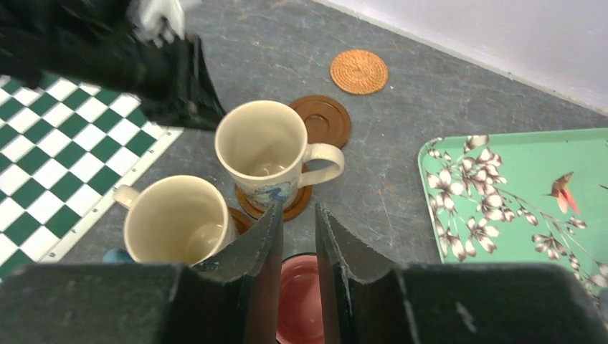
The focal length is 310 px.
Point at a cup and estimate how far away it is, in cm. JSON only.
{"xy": [264, 150], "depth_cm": 36.6}
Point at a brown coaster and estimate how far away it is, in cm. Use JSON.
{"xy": [358, 69], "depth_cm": 53.3}
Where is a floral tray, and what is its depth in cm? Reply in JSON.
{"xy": [515, 185], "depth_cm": 45.0}
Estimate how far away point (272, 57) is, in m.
0.549
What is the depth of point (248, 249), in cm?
8.8
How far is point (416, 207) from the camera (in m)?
0.439
